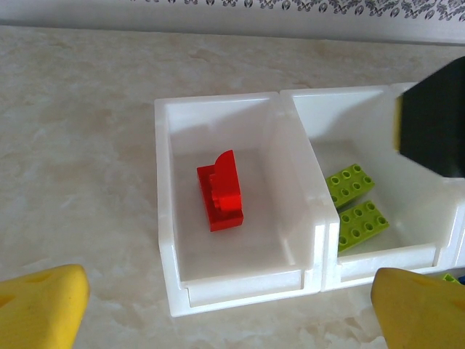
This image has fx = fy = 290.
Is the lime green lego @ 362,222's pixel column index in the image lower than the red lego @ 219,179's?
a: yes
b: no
b

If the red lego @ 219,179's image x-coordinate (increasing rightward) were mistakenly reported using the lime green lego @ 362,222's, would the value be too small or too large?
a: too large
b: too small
a

